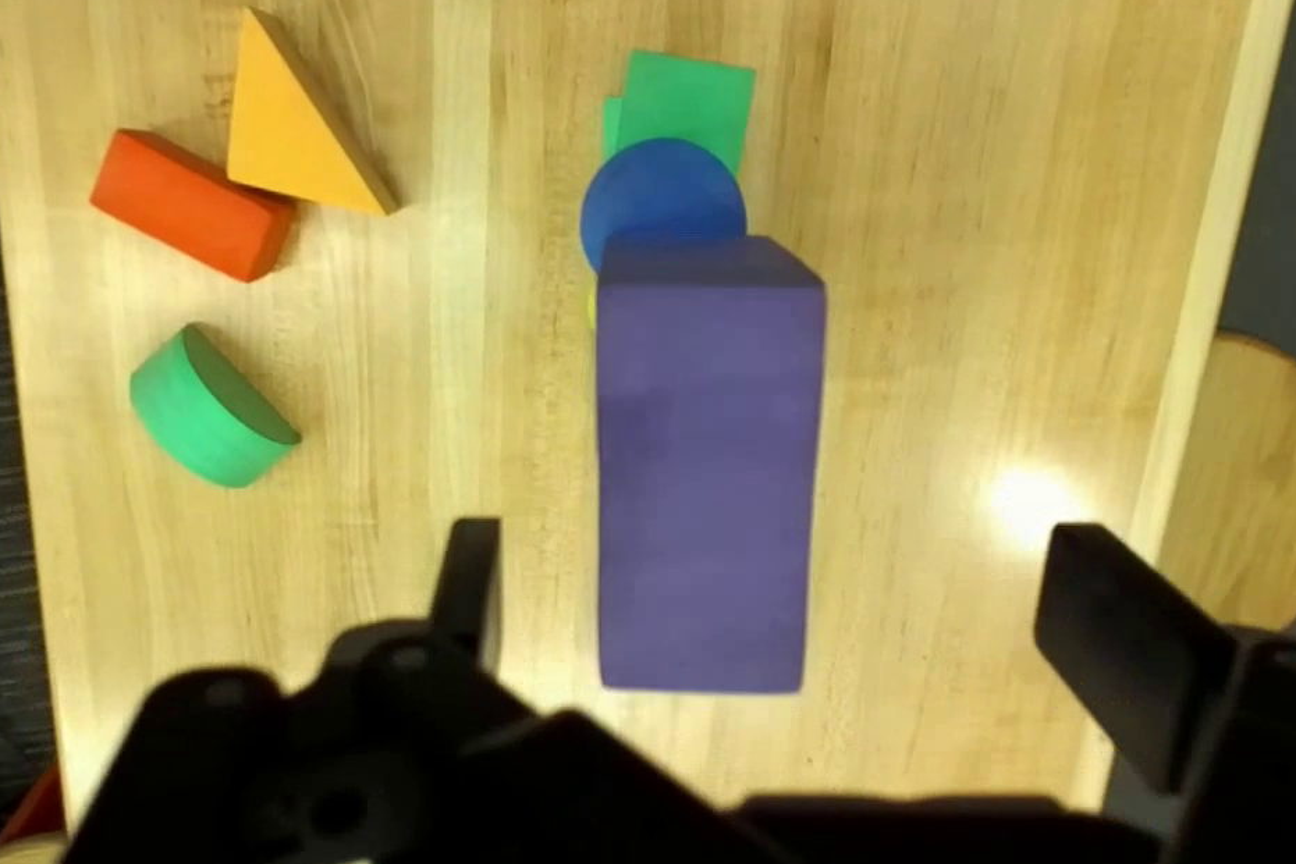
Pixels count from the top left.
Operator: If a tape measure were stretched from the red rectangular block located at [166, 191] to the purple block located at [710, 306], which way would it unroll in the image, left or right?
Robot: right
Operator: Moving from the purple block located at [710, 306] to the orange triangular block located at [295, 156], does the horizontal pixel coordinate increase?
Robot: no
